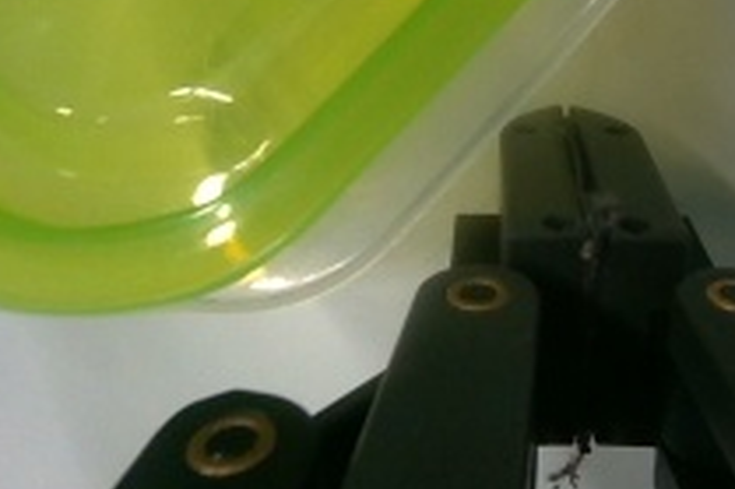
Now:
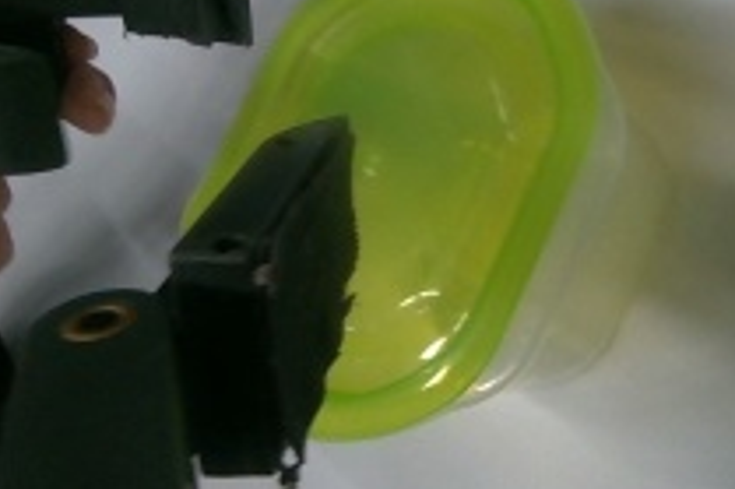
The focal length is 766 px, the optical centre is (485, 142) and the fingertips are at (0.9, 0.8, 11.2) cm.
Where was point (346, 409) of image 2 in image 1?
[19, 250]
